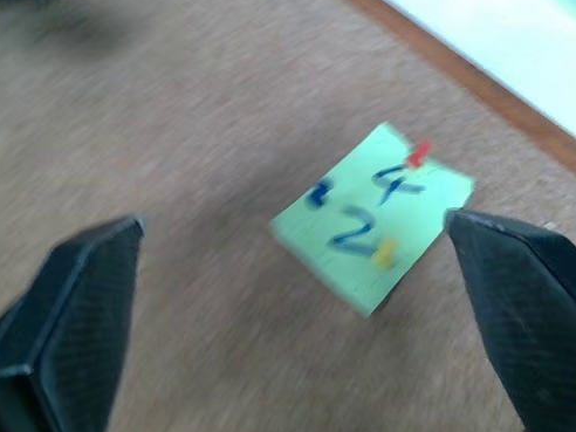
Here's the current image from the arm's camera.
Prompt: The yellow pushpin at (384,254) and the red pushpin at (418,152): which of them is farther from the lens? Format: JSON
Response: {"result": "red pushpin"}

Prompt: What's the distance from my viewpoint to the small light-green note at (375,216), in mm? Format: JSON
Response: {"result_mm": 190}

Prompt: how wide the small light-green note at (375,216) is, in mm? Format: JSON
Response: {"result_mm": 52}

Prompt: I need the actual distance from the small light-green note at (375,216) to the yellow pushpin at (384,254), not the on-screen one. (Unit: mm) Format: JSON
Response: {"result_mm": 17}

